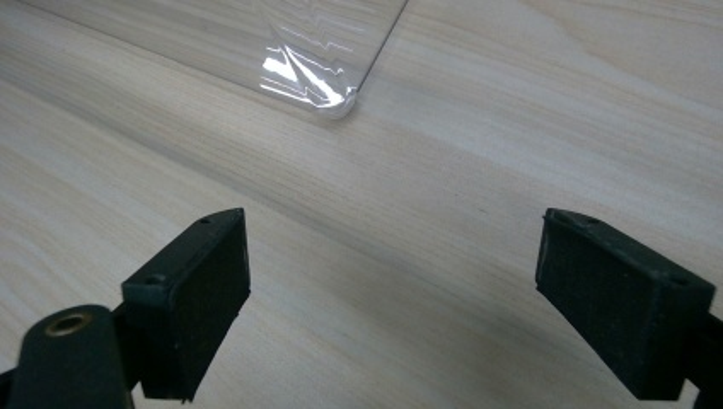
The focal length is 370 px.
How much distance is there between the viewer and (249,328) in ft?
0.439

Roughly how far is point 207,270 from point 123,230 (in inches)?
4.23

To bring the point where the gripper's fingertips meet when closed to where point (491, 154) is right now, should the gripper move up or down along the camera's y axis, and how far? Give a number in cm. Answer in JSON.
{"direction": "up", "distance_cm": 2.5}

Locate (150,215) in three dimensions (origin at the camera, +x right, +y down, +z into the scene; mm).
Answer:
(-88, 5, 154)

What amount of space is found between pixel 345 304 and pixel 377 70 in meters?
0.093

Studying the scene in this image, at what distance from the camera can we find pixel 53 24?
0.646 feet

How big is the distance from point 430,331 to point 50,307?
15.4 cm

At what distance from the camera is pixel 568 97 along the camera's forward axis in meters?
0.134

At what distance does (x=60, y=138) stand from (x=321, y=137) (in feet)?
0.425

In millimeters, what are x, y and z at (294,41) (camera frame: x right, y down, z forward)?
(-29, -72, 163)

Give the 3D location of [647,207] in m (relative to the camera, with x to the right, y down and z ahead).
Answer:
(0.093, 0.001, 0.120)

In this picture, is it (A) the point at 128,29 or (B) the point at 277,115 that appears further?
(A) the point at 128,29

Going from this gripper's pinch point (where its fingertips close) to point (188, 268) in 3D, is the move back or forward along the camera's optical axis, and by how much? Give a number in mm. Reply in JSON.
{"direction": "back", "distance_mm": 46}

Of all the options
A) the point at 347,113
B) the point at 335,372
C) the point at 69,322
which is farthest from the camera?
the point at 347,113

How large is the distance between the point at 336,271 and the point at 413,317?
3.1cm

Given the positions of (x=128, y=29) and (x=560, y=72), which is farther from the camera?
(x=128, y=29)

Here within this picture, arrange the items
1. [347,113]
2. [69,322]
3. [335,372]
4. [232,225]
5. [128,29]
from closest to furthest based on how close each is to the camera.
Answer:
[69,322], [232,225], [335,372], [347,113], [128,29]

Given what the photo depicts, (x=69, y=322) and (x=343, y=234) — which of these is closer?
(x=69, y=322)

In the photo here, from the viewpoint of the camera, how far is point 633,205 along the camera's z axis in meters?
0.120

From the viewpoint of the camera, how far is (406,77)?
0.148 m

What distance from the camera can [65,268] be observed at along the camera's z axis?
15.5 cm

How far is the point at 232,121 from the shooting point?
158 mm

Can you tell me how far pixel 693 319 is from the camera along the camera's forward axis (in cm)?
6.2

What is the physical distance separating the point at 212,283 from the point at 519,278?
95mm

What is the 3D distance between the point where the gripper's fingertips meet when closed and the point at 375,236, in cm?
2.2

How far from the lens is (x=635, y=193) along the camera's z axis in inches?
4.78

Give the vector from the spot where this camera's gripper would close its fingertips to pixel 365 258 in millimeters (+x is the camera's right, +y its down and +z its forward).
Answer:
(-7, 13, 20)
